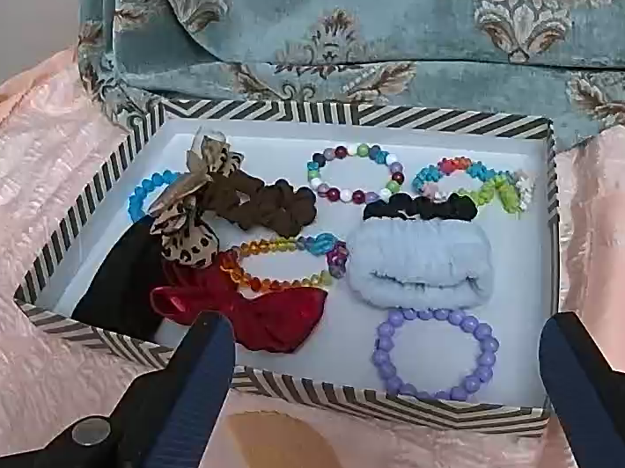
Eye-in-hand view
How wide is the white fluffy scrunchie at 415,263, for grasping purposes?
~0.049 m
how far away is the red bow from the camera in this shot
~0.292 m
